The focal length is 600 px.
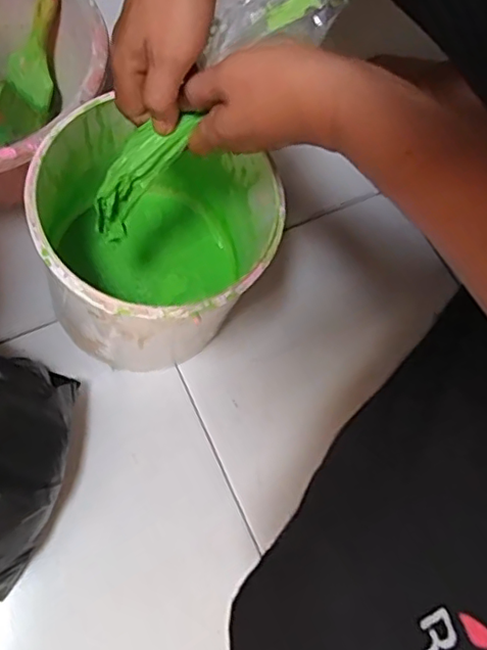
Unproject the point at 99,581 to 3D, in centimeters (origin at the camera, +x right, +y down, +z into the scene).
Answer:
(-11.9, 20.0, 51.8)

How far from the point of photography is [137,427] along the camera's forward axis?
1.797 feet

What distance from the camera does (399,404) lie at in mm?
358

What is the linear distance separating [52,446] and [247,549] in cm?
19.2

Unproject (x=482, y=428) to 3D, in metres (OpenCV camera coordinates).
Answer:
(0.111, 0.045, 0.326)

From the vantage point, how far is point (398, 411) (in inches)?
13.97

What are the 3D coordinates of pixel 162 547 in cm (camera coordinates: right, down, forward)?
(-7.1, 17.8, 53.7)

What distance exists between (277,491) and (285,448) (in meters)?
0.036

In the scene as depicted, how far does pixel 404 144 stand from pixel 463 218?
4.2 cm

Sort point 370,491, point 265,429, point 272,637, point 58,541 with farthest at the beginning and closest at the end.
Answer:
1. point 265,429
2. point 58,541
3. point 370,491
4. point 272,637

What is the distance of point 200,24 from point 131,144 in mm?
101

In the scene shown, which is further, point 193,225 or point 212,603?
point 193,225

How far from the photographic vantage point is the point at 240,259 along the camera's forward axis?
0.560m

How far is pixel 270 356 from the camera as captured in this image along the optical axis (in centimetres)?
58.5

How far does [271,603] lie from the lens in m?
0.306

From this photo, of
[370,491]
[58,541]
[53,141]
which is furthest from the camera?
[58,541]

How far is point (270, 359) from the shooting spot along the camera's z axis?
585mm

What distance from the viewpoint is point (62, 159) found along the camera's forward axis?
43.6 cm

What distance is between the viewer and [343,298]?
60.0 cm

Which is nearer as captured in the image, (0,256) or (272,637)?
(272,637)

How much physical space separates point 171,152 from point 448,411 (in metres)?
0.217

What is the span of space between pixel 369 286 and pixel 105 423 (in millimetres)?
278

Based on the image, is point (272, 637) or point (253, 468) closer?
point (272, 637)
